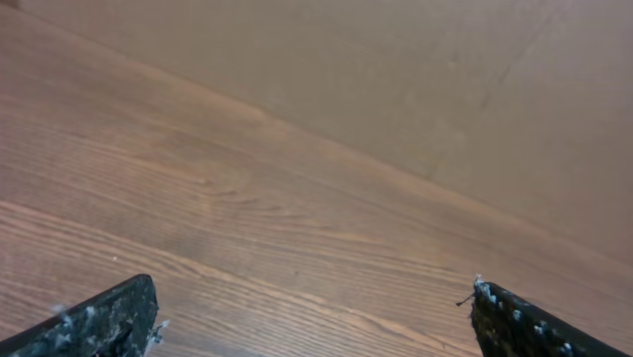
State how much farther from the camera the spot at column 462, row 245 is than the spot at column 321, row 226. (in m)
0.105 m
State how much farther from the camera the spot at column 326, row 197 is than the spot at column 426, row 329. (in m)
0.123 m
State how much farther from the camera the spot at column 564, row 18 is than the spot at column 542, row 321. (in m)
0.452 m
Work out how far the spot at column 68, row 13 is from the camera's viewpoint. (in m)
0.555 m
